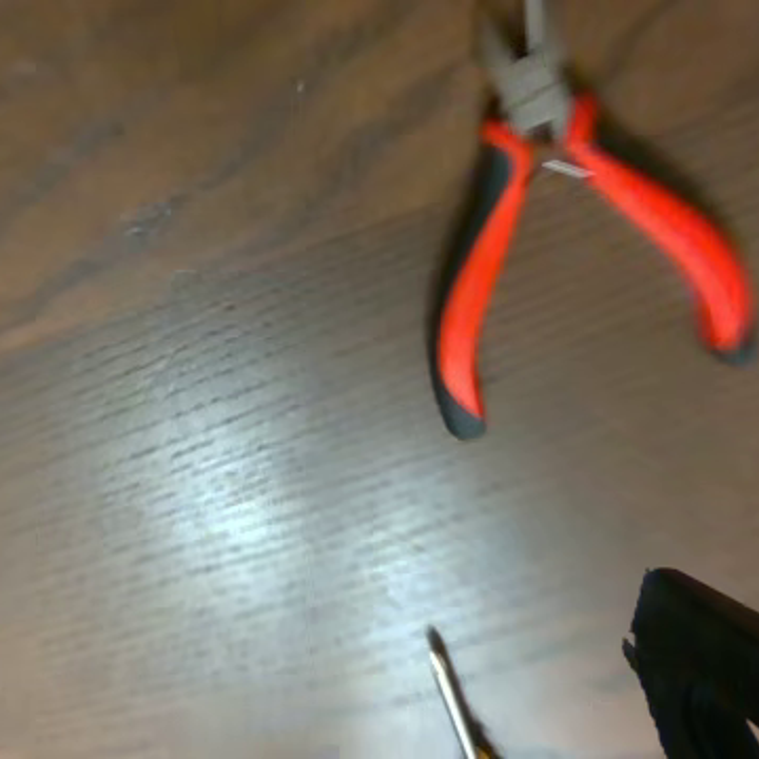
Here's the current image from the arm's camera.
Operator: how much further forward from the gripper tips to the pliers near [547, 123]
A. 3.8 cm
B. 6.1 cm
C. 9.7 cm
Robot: C. 9.7 cm
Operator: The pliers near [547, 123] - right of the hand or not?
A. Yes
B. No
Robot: A. Yes
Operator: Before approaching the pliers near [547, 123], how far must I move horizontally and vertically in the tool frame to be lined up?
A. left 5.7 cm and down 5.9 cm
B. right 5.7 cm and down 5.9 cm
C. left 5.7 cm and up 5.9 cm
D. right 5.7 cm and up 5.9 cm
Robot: D. right 5.7 cm and up 5.9 cm
